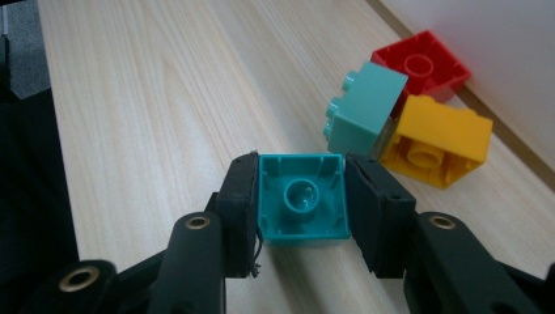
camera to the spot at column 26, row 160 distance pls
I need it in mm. 222
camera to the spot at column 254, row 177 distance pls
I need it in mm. 84
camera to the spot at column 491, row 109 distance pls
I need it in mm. 127
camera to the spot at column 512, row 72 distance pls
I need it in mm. 111
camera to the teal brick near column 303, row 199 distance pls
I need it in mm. 93
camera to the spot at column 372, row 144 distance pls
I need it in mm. 113
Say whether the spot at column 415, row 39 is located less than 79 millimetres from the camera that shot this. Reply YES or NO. NO
